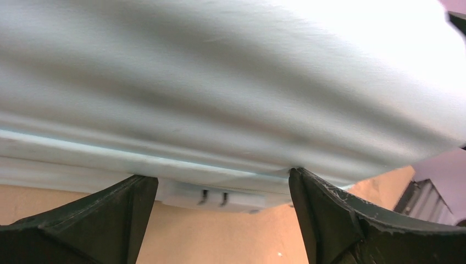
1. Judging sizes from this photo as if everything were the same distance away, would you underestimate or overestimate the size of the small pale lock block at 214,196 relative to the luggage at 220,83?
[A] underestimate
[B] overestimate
[A]
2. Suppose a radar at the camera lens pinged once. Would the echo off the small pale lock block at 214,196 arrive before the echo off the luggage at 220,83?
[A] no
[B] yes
[A]
